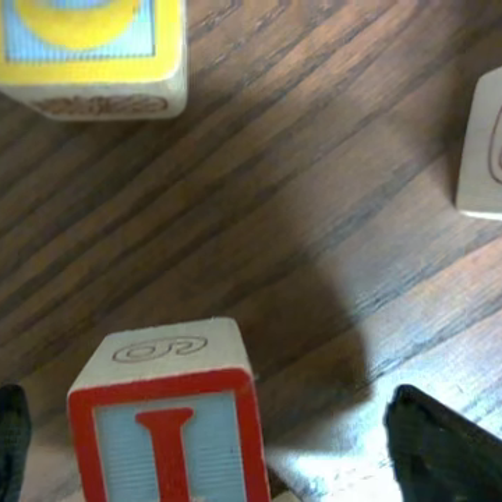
When a scanner sweeps this picture from top to bottom, does it reach the block at column 163, row 409 earlier than the cube at column 82, row 56? no
Would the test x > width / 2 evaluate to true for the block at column 163, row 409? no
If the block at column 163, row 409 got shoved away from the cube at column 82, row 56, would it move to the right from the camera's view? yes
In a right-to-left scan of the image, is the cube at column 82, row 56 met after or before the midpoint? after
